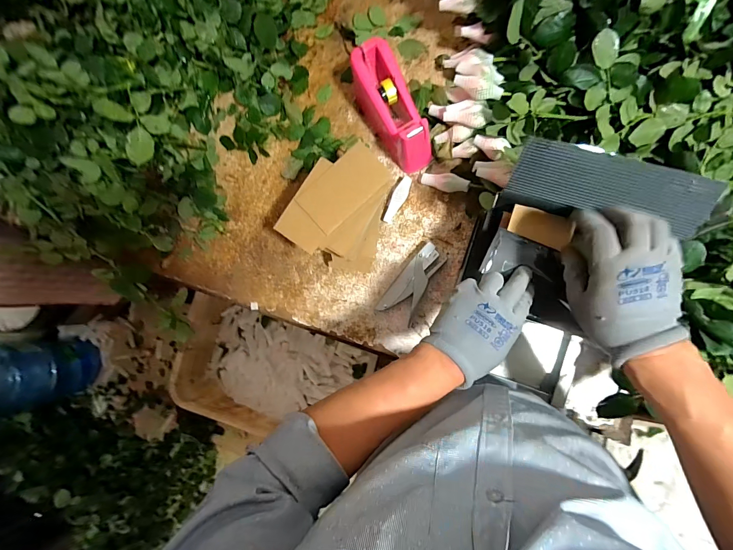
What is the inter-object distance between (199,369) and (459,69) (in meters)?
1.240

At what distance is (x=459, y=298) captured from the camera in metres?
0.383

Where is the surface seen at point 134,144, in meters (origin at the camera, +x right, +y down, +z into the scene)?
(-0.392, -0.220, 0.548)

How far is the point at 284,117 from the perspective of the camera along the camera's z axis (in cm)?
64.9

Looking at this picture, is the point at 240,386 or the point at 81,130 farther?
the point at 240,386

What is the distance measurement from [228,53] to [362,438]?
0.741 metres

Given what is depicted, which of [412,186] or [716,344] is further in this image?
[412,186]

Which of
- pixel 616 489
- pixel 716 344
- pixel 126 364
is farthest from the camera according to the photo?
pixel 126 364

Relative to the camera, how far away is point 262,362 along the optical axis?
3.816 ft

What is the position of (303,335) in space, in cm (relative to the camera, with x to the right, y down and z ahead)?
(-22.4, 21.7, 115.2)

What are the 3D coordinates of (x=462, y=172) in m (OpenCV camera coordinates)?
(0.170, -0.182, 0.576)

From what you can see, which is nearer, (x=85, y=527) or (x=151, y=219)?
(x=151, y=219)

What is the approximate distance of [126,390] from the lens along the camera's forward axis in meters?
1.443

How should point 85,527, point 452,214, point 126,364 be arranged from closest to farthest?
point 452,214
point 85,527
point 126,364

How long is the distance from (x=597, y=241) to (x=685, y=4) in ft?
1.324

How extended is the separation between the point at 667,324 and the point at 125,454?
1.699m

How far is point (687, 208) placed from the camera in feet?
1.183

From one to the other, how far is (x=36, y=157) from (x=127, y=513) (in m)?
1.199

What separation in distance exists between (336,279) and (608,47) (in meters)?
0.549

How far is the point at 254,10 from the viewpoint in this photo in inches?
23.61

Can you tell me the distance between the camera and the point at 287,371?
3.764 feet

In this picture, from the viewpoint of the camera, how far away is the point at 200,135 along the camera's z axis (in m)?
0.670

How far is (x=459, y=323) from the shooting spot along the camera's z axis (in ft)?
1.214
